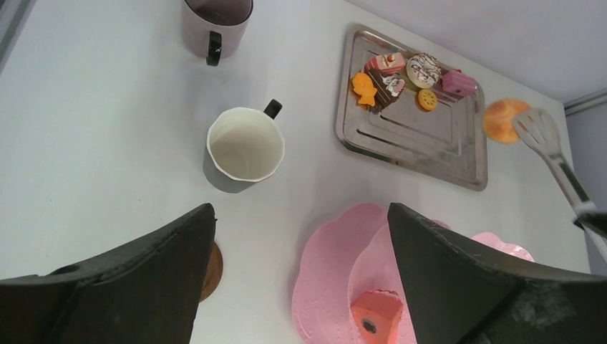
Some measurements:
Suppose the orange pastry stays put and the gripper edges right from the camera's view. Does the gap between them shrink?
yes
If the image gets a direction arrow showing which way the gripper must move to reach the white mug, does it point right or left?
left
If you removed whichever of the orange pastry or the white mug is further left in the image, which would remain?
the orange pastry
